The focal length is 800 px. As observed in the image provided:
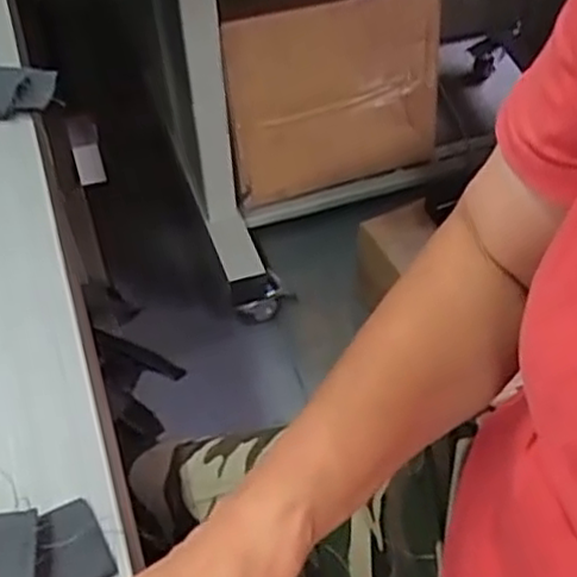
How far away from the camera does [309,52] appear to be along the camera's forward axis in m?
1.182

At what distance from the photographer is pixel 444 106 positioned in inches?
53.09

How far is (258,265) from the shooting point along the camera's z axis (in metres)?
1.377

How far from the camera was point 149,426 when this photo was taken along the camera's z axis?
996 mm

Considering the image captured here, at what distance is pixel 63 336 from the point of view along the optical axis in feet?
1.563

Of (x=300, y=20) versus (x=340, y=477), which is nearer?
(x=340, y=477)

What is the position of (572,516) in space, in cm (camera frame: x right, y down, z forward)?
(10.5, 8.4, 28.4)

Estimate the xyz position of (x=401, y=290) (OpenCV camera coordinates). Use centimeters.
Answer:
(5.3, 0.1, 37.6)

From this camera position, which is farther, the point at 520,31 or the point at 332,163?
the point at 520,31

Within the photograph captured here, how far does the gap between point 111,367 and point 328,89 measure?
1.765 feet

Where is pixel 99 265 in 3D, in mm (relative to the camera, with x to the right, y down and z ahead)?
(-264, -30, 1163)

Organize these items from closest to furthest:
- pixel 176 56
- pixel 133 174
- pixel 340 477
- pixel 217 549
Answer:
pixel 217 549
pixel 340 477
pixel 176 56
pixel 133 174

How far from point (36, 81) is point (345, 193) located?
32.29 inches

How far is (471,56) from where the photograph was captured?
157.8cm

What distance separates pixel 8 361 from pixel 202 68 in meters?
0.674

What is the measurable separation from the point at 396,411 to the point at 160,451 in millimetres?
308

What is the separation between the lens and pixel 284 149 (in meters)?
1.276

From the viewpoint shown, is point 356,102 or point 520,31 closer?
point 356,102

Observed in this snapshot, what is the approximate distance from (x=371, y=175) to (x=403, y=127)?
0.095 meters

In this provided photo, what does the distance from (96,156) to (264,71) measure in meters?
0.317

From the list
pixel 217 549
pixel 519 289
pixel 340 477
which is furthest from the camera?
pixel 519 289

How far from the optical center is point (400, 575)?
460 mm

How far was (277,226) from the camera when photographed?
4.466 feet
